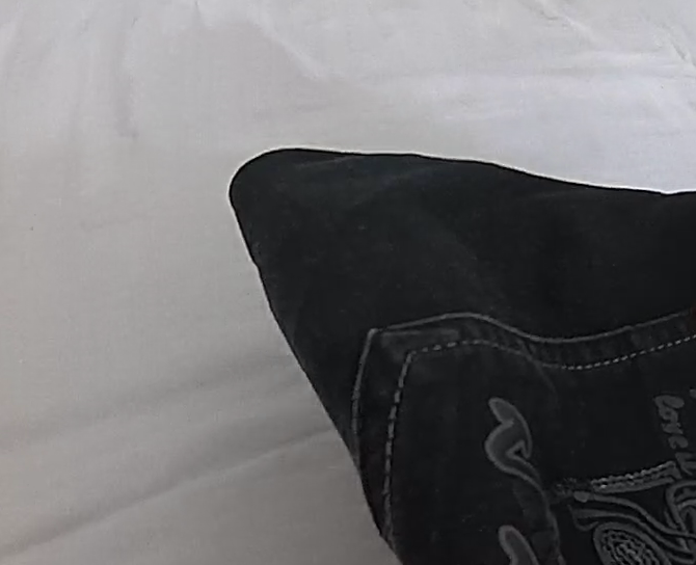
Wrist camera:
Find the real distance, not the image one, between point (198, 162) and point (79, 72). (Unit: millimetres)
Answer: 197 millimetres
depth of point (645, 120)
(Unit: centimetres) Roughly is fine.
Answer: 40 centimetres
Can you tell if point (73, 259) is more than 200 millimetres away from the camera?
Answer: yes
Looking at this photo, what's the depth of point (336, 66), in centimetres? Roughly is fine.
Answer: 45 centimetres
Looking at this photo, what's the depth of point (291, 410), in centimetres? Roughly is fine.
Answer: 26 centimetres
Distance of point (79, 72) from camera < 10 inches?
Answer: no
